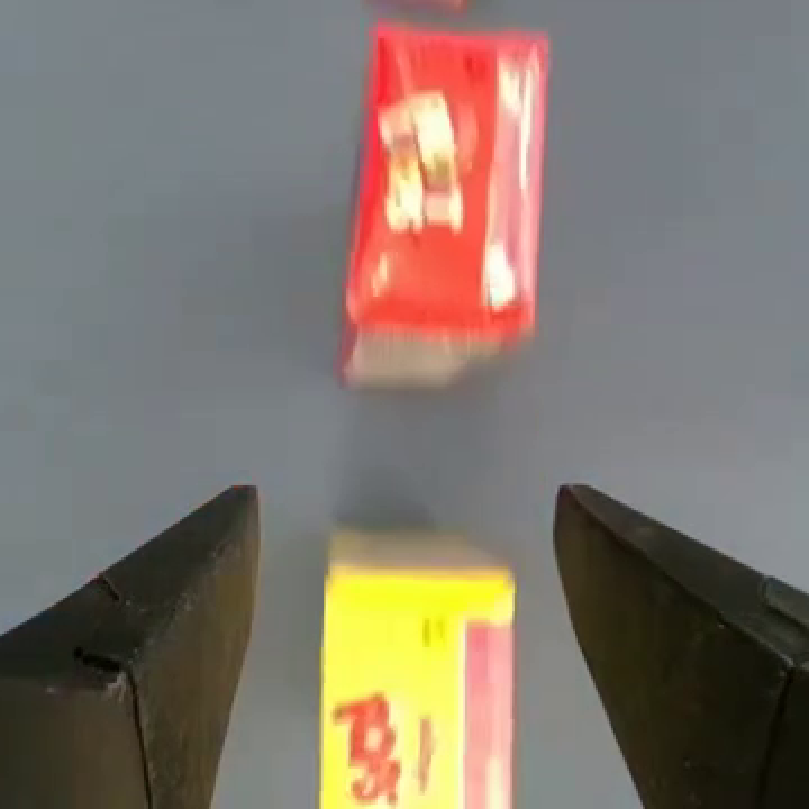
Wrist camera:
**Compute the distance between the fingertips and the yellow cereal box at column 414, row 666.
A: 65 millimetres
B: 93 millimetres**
A

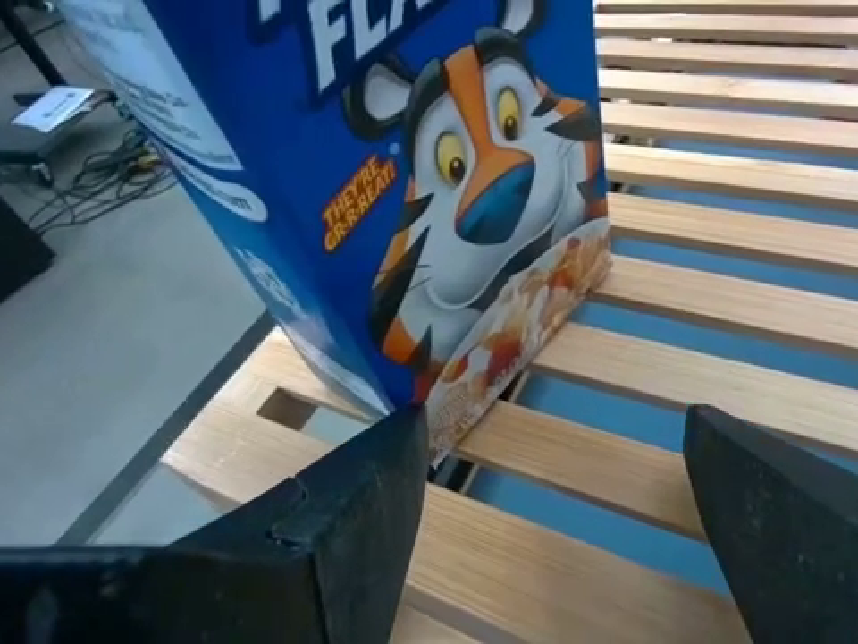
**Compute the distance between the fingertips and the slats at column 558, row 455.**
16 millimetres.

